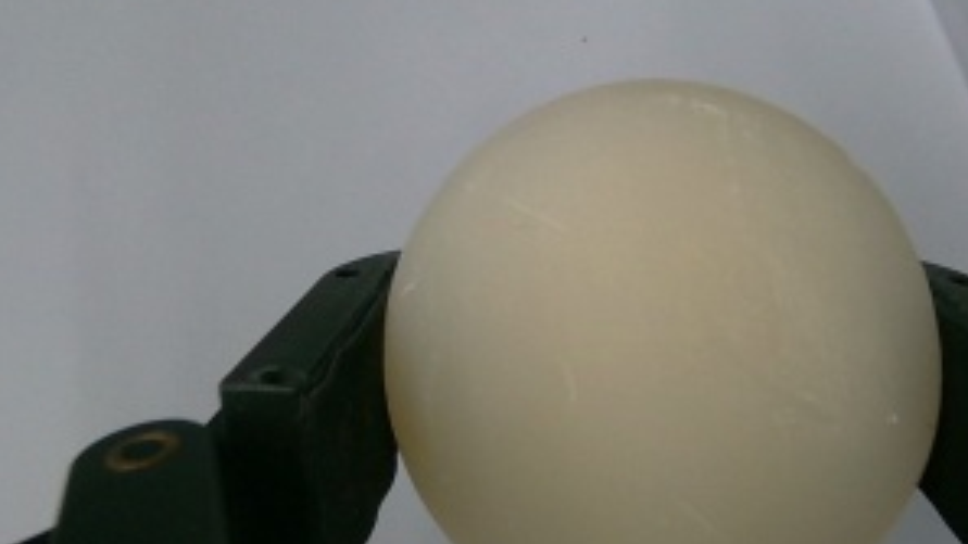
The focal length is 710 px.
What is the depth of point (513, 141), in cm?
7.9
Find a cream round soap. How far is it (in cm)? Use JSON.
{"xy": [663, 333], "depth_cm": 7.1}
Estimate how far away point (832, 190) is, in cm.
7.6
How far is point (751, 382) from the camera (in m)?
0.070
